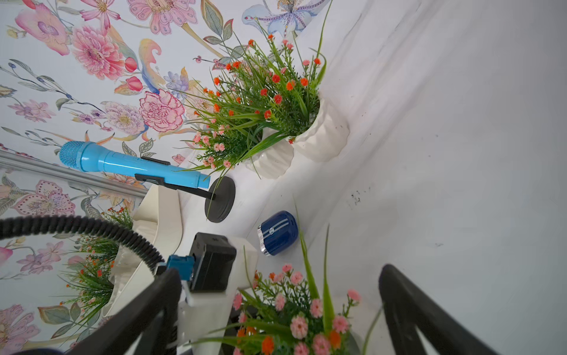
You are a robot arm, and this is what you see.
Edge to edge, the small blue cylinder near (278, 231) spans 7.0cm.
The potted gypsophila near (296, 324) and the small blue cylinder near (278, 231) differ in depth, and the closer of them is the potted gypsophila.
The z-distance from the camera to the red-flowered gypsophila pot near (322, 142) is 29.6cm.
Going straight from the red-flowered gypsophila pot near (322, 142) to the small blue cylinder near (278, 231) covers 14.6cm.
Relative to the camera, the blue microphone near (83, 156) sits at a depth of 31.8cm.
